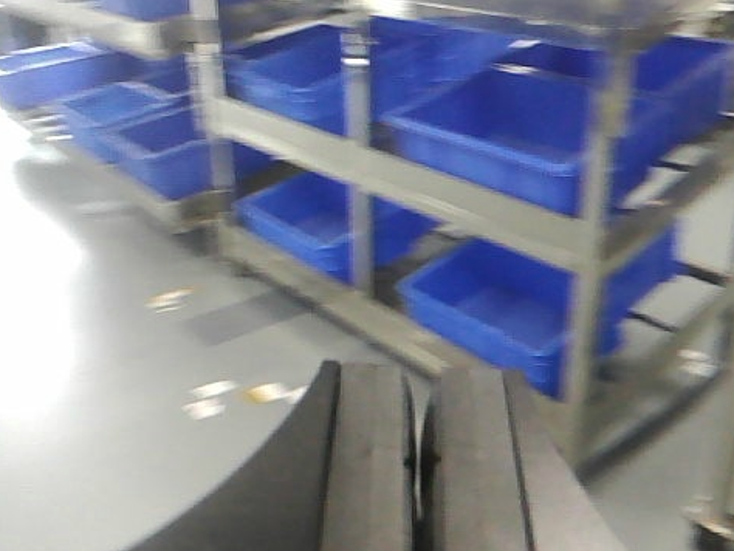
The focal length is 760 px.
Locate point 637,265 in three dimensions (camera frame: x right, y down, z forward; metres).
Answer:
(0.617, -0.023, 1.730)

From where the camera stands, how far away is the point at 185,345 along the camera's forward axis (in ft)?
6.667

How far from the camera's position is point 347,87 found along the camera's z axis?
182.5cm

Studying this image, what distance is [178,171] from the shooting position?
93.52 inches

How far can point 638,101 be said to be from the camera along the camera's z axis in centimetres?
144.9

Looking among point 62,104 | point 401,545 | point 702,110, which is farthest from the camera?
point 62,104

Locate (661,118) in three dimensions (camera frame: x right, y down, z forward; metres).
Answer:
(0.587, -0.313, 1.497)

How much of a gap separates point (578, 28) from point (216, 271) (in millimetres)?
1519

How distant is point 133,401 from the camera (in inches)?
71.01

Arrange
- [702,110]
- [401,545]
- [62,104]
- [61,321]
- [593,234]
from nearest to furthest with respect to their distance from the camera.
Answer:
[401,545], [593,234], [702,110], [61,321], [62,104]

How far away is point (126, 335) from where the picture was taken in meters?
2.079

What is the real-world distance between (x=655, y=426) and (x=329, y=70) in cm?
132.3

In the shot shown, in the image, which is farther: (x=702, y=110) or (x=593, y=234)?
(x=702, y=110)

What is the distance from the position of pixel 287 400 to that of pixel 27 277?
104.8cm

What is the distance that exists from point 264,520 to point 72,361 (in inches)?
79.47

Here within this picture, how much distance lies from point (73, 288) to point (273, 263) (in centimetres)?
60.0

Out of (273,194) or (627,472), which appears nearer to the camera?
(627,472)

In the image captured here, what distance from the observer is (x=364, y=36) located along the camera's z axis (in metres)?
1.626

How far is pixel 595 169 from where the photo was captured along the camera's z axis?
1.274m

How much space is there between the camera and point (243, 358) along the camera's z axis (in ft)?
6.494

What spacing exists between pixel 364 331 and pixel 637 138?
37.17 inches

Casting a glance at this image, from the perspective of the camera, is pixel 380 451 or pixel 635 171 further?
pixel 635 171

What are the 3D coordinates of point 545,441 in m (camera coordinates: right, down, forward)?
(0.022, 0.021, 0.095)
